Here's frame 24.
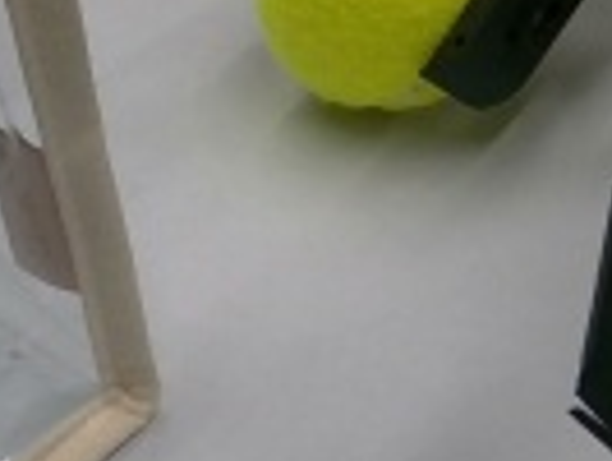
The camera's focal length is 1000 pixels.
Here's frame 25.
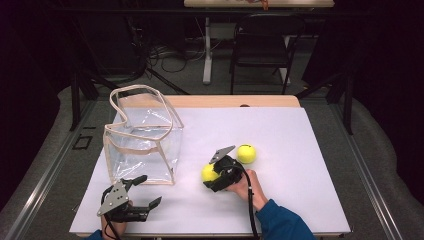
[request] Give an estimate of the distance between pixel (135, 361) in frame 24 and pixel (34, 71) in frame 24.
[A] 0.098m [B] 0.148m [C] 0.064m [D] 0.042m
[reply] C
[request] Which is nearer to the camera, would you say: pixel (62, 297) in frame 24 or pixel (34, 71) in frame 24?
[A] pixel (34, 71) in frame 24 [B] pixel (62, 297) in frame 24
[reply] A
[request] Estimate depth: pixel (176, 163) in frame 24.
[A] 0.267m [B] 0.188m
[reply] A
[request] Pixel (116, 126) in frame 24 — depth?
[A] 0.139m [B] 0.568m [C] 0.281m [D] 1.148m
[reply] C
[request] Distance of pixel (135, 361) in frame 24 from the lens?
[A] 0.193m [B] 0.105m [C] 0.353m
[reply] A
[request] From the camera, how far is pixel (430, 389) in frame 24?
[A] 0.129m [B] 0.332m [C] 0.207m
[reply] C
